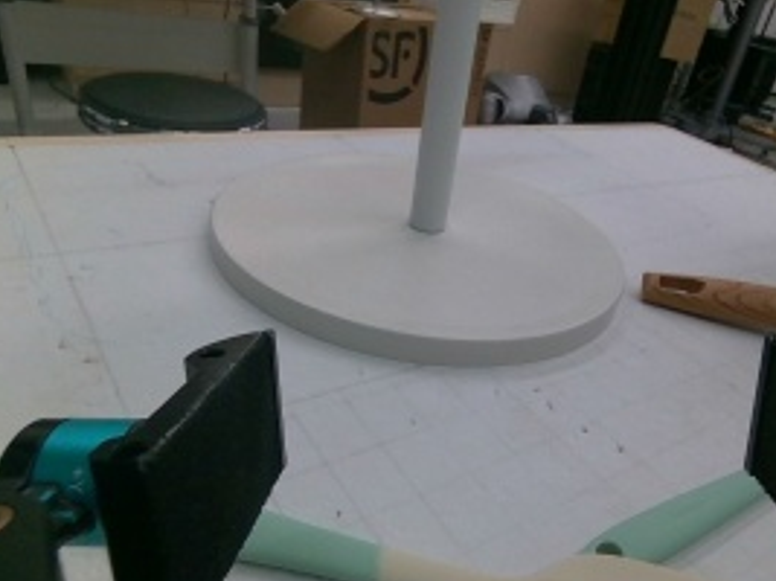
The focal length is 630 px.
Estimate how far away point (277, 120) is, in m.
2.40
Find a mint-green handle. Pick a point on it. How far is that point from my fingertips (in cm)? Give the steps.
Where the fingertips would meet: at (510, 380), depth: about 11.4 cm
Mint-green handle: at (294, 547), depth: about 16.3 cm
Forward = object depth - fingertip depth = 16.3 - 11.4 = 4.9 cm
Right of the fingertips: about -5.2 cm
Down from the fingertips: about 4.7 cm
Total distance = sqrt(forward^2 + right^2 + down^2) = sqrt(4.9^2 + (-5.2)^2 + 4.7^2) = 8.6 cm
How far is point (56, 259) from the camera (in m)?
0.26
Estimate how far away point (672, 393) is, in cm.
26.2
